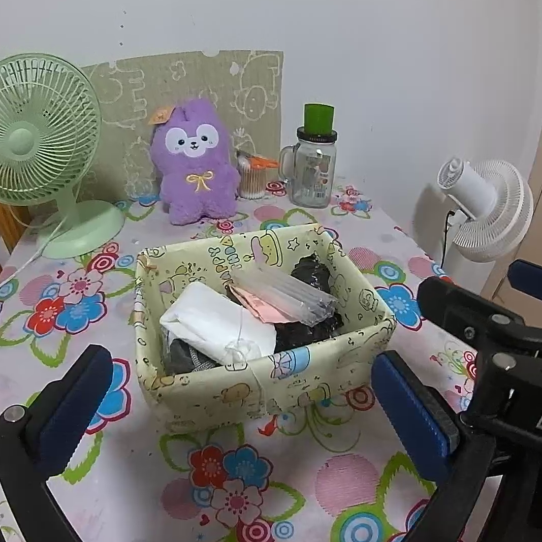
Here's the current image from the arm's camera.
### Which is further into the scene, the purple plush toy or the green desk fan seen at x=28, y=120?
the purple plush toy

### Measure the width of the purple plush toy from the image. Roughly is fine. Say it as you would aloud.
one hundred twenty-four millimetres

### Now determine: the white fan seen at x=494, y=198 or the pale yellow cartoon-print box, which is farther from the camera?
the white fan

